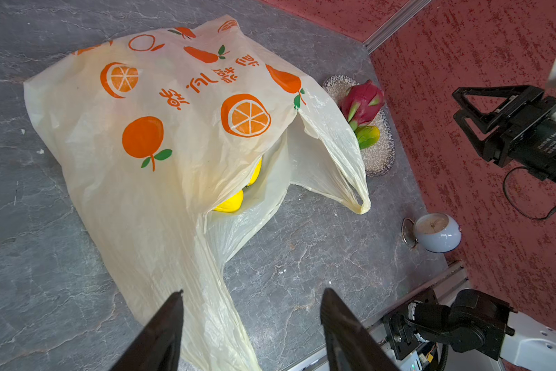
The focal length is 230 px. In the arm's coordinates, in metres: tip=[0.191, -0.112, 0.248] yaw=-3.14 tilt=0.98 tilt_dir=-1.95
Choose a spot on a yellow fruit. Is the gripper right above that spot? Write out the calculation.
Yellow fruit: pixel (233, 207)
Spot straight below the gripper: (190, 291)
Offset right in the image ≈ 0.081 m
Offset up in the image ≈ 0.094 m
Image right, in the arm's axes = (cos(yaw), sin(yaw)) = (cos(-3.14), sin(-3.14)) = (-1.000, -0.002)
Image up, in the arm's axes = (-sin(yaw), cos(yaw)) = (0.002, -1.000)
Move = offset right × image right + offset up × image up = 0.081 × (-1.000, -0.002) + 0.094 × (0.002, -1.000) = (-0.081, -0.094) m
Goal = tip + move = (0.191, -0.112) + (-0.081, -0.094) = (0.110, -0.206) m
Distance to move = √((-0.081)² + (-0.094)²) = 0.124 m
Lined up (within 0.02 m)? 0.124 ≥ 0.02, so no
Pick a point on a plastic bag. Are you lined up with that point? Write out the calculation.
Plastic bag: pixel (159, 112)
Spot straight below the gripper: (190, 291)
Offset right in the image ≈ -0.040 m
Offset up in the image ≈ 0.150 m
Image right, in the arm's axes = (cos(yaw), sin(yaw)) = (cos(-3.14), sin(-3.14)) = (-1.000, -0.002)
Image up, in the arm's axes = (-sin(yaw), cos(yaw)) = (0.002, -1.000)
Move = offset right × image right + offset up × image up = -0.040 × (-1.000, -0.002) + 0.150 × (0.002, -1.000) = (0.040, -0.150) m
Goal = tip + move = (0.191, -0.112) + (0.040, -0.150) = (0.231, -0.262) m
Distance to move = √(0.040² + (-0.150)²) = 0.155 m
Lined up (within 0.02 m)? 0.155 ≥ 0.02, so no
